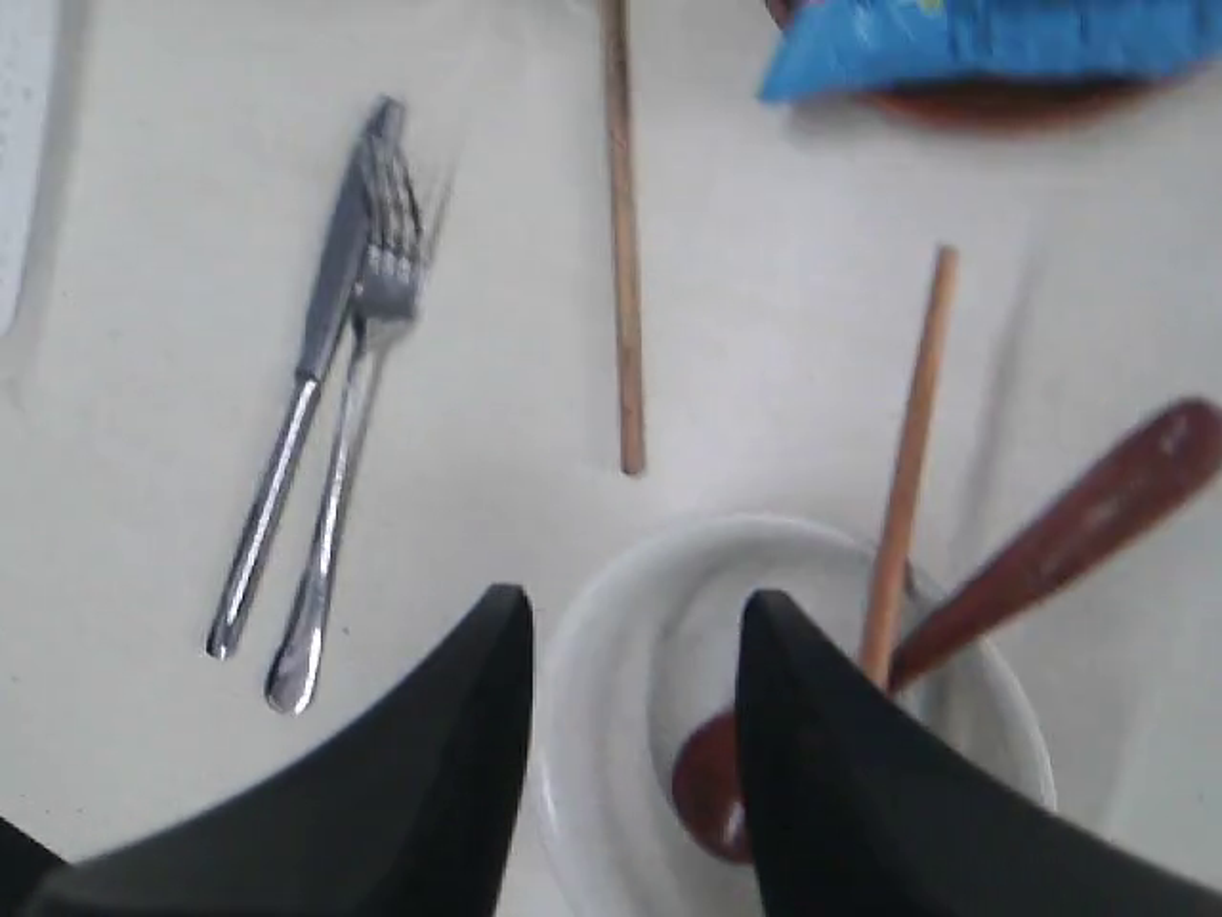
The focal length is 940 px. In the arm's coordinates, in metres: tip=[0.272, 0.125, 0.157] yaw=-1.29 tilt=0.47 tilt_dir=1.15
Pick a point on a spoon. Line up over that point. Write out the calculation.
Spoon: pixel (1169, 457)
Going straight down, the gripper lands at: (781, 535)
Error right in the image: about 0.074 m
Error up in the image: about 0.026 m
Image right, in the arm's axes = (cos(yaw), sin(yaw)) = (cos(-1.29), sin(-1.29)) = (0.277, -0.961)
Image up, in the arm's axes = (-sin(yaw), cos(yaw)) = (0.961, 0.277)
Move = error right * image right + error up * image up = 0.074 * (0.277, -0.961) + 0.026 * (0.961, 0.277) = (0.045, -0.064) m
Goal = tip + move = (0.272, 0.125) + (0.045, -0.064) = (0.317, 0.061) m
Length of the move = sqrt(0.045^2 + (-0.064)^2) = 0.078 m
Lined up already (within 0.02 m)? 0.078 >= 0.02, so no
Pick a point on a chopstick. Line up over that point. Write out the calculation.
Chopstick: pixel (881, 629)
Going straight down, the gripper lands at: (781, 535)
Error right in the image: about 0.025 m
Error up in the image: about -0.017 m
Image right, in the arm's axes = (cos(yaw), sin(yaw)) = (cos(-1.29), sin(-1.29)) = (0.277, -0.961)
Image up, in the arm's axes = (-sin(yaw), cos(yaw)) = (0.961, 0.277)
Move = error right * image right + error up * image up = 0.025 * (0.277, -0.961) + (-0.017) * (0.961, 0.277) = (-0.009, -0.029) m
Goal = tip + move = (0.272, 0.125) + (-0.009, -0.029) = (0.263, 0.096) m
Length of the move = sqrt((-0.009)^2 + (-0.029)^2) = 0.030 m
Lined up already (within 0.02 m)? 0.030 >= 0.02, so no
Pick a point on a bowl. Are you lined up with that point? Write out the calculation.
Bowl: pixel (638, 667)
Going straight down, the gripper lands at: (781, 535)
Error right in the image: about -0.044 m
Error up in the image: about -0.048 m
Image right, in the arm's axes = (cos(yaw), sin(yaw)) = (cos(-1.29), sin(-1.29)) = (0.277, -0.961)
Image up, in the arm's axes = (-sin(yaw), cos(yaw)) = (0.961, 0.277)
Move = error right * image right + error up * image up = -0.044 * (0.277, -0.961) + (-0.048) * (0.961, 0.277) = (-0.058, 0.029) m
Goal = tip + move = (0.272, 0.125) + (-0.058, 0.029) = (0.214, 0.154) m
Length of the move = sqrt((-0.058)^2 + 0.029^2) = 0.065 m
Lined up (within 0.02 m)? 0.065 >= 0.02, so no
